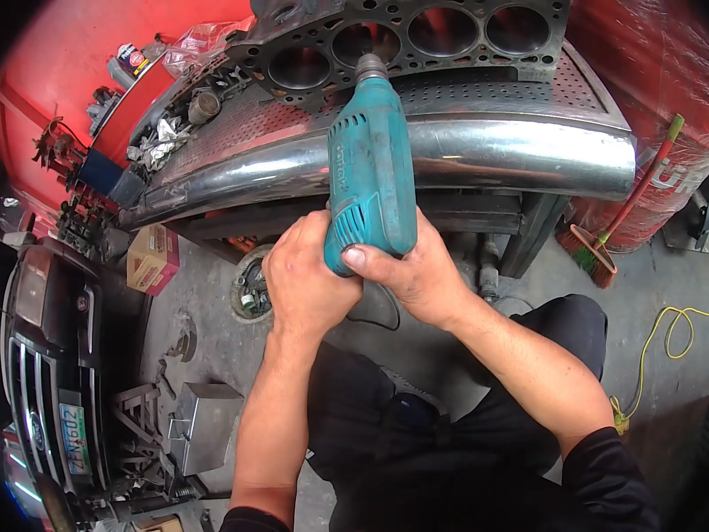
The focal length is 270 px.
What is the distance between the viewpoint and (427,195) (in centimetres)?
48.7

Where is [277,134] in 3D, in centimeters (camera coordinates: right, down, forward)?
(-10.8, -18.1, 33.5)

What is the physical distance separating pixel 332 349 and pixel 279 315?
1.243ft

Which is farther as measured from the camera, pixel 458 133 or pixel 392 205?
pixel 458 133

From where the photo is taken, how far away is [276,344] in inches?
9.73

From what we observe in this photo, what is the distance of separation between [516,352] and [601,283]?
0.719 m

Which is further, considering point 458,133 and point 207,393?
point 207,393

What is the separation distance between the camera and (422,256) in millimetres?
219

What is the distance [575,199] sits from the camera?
0.583 meters

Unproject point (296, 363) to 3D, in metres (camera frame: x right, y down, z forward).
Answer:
(-0.056, 0.091, 0.243)

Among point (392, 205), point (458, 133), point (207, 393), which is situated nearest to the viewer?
point (392, 205)

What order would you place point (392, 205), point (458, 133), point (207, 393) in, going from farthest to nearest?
point (207, 393), point (458, 133), point (392, 205)

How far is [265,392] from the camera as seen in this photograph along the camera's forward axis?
24.4 cm

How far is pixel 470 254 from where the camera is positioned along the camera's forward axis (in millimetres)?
825

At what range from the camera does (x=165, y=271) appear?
1345 mm

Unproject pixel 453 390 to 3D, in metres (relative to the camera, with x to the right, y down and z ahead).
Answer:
(0.285, 0.361, 0.697)

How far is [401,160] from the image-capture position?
0.644ft

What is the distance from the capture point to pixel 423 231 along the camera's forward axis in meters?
0.224

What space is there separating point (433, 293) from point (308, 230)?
11.7cm

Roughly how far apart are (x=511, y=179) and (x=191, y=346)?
1.384 m

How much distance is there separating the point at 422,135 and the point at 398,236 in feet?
0.486

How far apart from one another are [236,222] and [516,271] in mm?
891
